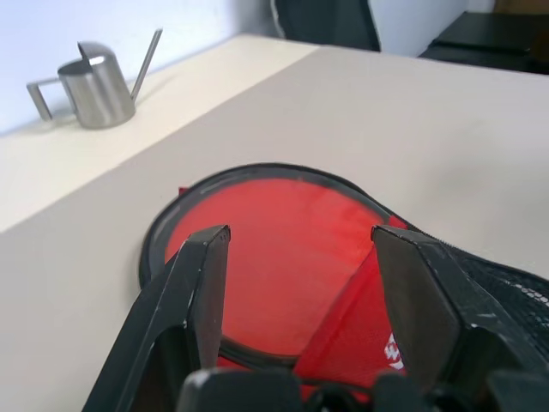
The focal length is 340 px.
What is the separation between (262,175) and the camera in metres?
0.320

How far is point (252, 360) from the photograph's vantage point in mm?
197

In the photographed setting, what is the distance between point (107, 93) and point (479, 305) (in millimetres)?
493

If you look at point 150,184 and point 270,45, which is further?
point 270,45

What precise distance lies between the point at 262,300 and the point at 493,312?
17.4 centimetres

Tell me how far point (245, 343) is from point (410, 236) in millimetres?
146

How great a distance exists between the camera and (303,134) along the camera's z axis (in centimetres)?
40.4

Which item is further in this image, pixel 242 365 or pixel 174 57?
pixel 174 57

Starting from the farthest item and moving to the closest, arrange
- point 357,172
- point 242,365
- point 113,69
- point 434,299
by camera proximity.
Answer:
point 113,69
point 357,172
point 242,365
point 434,299

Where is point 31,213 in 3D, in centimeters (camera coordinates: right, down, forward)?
(-23.6, 0.4, 32.9)

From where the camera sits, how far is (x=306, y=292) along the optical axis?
0.745ft

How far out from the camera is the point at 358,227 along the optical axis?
0.870 feet

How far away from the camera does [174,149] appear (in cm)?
40.3

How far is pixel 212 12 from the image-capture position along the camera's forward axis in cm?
70.4

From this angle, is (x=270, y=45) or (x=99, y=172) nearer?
(x=99, y=172)

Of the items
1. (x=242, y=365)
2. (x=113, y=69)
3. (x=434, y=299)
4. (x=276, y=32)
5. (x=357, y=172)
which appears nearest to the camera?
(x=434, y=299)

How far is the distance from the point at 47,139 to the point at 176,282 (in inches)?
19.21

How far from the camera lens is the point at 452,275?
0.069 metres

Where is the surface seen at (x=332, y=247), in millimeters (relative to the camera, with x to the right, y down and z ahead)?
(45, 29, 254)

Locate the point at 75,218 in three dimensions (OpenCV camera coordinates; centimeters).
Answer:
(-18.5, 0.9, 31.7)

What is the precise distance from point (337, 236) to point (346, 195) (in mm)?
48

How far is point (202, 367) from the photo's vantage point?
6.7 centimetres

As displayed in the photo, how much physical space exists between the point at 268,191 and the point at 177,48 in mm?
497
